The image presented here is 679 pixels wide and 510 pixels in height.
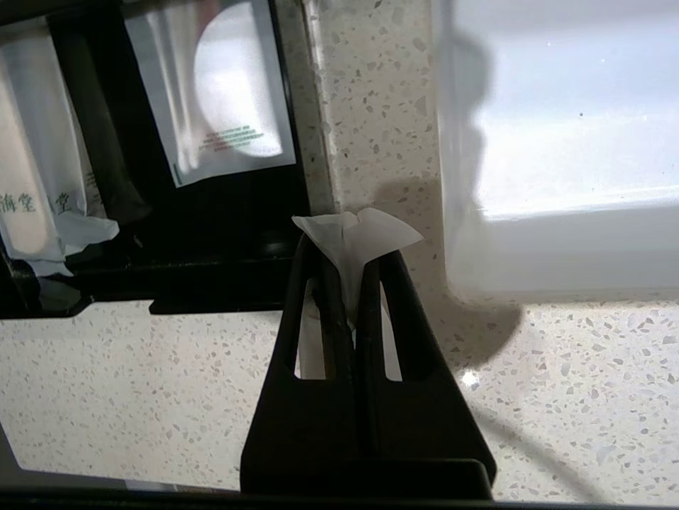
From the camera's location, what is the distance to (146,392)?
11.01 inches

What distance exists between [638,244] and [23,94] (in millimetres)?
307

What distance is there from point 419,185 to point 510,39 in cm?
15.2

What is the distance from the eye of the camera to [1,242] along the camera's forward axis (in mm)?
249

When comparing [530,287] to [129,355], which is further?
[129,355]

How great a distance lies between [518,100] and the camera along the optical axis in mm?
304

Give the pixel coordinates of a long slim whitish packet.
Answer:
[358,230]

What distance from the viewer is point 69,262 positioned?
23.3 centimetres

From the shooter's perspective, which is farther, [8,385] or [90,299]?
[8,385]

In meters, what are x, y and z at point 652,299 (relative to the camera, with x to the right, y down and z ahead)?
(0.137, 0.020, 0.212)

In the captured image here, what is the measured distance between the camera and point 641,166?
30.1 cm

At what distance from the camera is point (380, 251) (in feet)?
0.39

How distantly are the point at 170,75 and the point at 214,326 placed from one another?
13.3 cm

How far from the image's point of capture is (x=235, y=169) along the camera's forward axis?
0.656 feet

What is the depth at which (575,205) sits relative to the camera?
30.6 cm

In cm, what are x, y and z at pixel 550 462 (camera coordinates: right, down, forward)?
(10.8, 10.6, 24.2)

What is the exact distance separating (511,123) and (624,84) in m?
0.07

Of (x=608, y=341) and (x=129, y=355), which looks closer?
(x=608, y=341)
